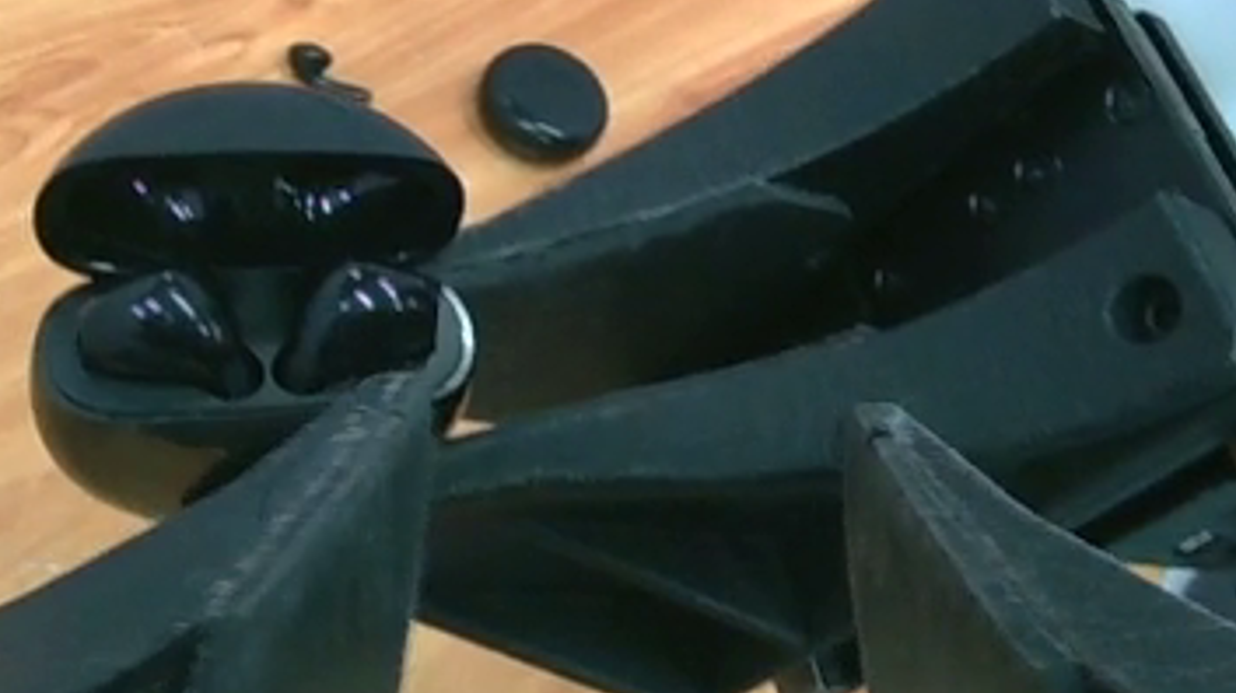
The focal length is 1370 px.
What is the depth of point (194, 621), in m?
0.083
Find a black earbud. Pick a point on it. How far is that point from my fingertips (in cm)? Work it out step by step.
Where the fingertips would meet: pixel (627, 424), depth ≈ 14.9 cm
Black earbud: pixel (159, 327), depth ≈ 14.2 cm
Forward = object depth − fingertip depth = 14.2 − 14.9 = -0.7 cm
Right of the fingertips ≈ -4.9 cm
Down from the fingertips ≈ -1.1 cm
Straight-line distance = √(forward² + right² + down²) = √((-0.7)² + (-4.9)² + (-1.1)²) = 5.1 cm
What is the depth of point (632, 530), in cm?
16.7
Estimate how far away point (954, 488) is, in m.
0.113
